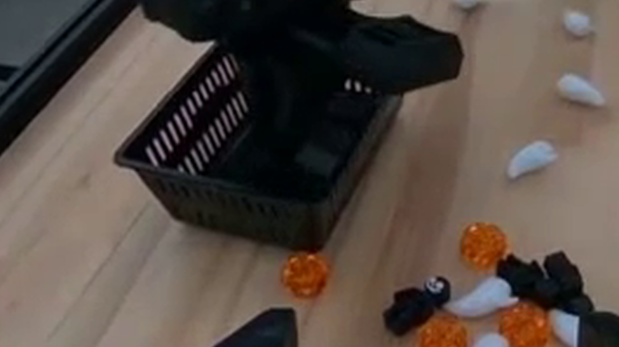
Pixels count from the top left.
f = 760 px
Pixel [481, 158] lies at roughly 43.0cm from the camera.
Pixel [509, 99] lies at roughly 46.7cm from the camera.
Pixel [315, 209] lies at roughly 35.2cm from the camera.
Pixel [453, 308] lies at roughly 34.6cm from the camera.
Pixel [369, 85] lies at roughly 33.8cm from the camera.
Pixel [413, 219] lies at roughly 40.0cm from the camera.
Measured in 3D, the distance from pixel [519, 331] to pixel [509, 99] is 18.4cm.
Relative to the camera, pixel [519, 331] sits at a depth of 32.9cm.
